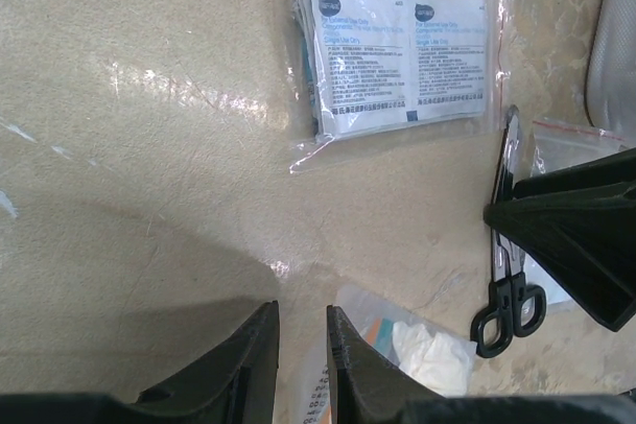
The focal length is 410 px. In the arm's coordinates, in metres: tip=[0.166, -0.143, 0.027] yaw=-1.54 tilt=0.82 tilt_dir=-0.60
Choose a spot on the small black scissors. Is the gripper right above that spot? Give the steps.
Small black scissors: pixel (511, 292)
Spot straight below the gripper: (279, 297)
Offset right in the picture ≈ 0.152 m
Offset up in the picture ≈ -0.025 m
Picture right, in the arm's axes = (cos(yaw), sin(yaw)) = (cos(-1.54), sin(-1.54)) = (0.031, -1.000)
Picture up, in the arm's axes = (-sin(yaw), cos(yaw)) = (1.000, 0.031)
Move = offset right · picture right + offset up · picture up = 0.152 · (0.031, -1.000) + (-0.025) · (1.000, 0.031) = (-0.020, -0.153) m
Goal = tip + move = (0.166, -0.143) + (-0.020, -0.153) = (0.146, -0.296) m
Distance to move = √((-0.020)² + (-0.153)²) = 0.154 m
Lined up (within 0.02 m)? 0.154 ≥ 0.02, so no
